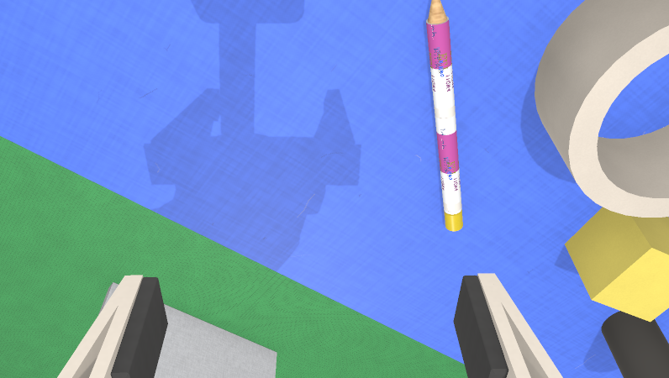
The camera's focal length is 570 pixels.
[request] For the block at (631, 262) and the spot at (589, 61), whose distance to the camera is larger?
[reply] block at (631, 262)
[request] What's the spatial distance between the spot at (593, 128) and the spot at (18, 140) (cm)? Digits only.
[reply] 26.8
[request] How far into the scene is the pen at (445, 112), counting from the camera (cm)? Digits only.
[reply] 27.0
